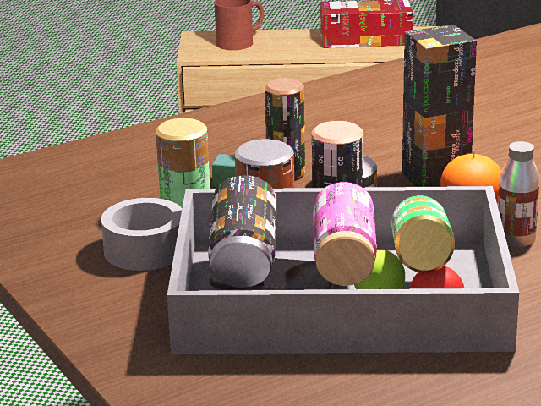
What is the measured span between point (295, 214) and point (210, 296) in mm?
268

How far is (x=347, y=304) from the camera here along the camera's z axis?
157.2 cm

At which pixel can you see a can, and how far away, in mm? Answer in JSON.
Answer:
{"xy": [422, 234], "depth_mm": 1600}

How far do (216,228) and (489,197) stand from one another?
13.46 inches

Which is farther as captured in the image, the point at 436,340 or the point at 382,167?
the point at 382,167

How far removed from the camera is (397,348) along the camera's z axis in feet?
5.23

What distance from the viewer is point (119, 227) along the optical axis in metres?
1.77

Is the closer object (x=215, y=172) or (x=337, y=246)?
(x=337, y=246)

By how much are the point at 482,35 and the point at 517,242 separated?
2.48 m

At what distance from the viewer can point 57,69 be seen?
163.85 inches

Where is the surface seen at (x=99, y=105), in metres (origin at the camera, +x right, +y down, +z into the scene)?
(-0.463, -0.264, 3.919)

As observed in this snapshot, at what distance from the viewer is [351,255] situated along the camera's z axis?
1.61 metres

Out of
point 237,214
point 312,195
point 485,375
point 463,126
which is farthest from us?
point 463,126

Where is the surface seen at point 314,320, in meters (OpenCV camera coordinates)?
(0.048, 0.129, 1.582)

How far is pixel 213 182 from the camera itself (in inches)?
77.72

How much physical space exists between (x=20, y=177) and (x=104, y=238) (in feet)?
0.93

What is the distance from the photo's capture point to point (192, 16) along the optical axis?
4.54 metres

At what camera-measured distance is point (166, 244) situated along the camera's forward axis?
69.78 inches
